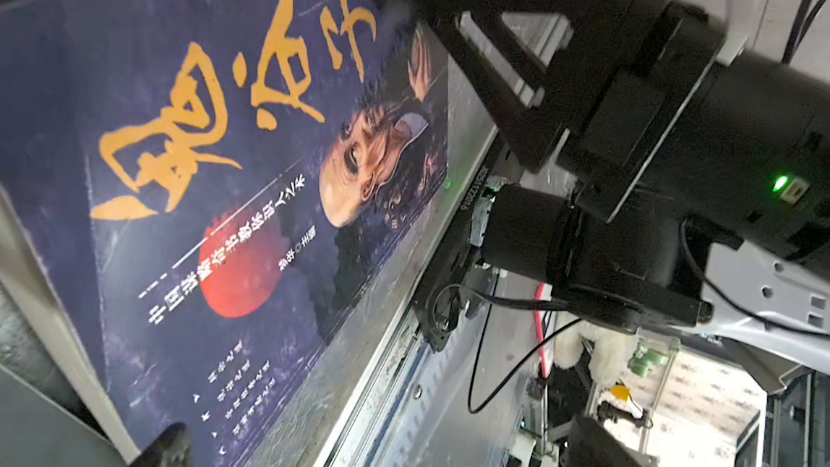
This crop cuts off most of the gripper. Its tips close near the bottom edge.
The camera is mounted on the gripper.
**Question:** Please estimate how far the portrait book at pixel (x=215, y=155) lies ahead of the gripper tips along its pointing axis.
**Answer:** I'd say 2.4 in.

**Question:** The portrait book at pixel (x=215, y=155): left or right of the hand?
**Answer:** The portrait book at pixel (x=215, y=155)? left.

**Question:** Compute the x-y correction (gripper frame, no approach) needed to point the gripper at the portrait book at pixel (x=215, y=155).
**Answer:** Go 1.8 in to the left and 1.3 in up.

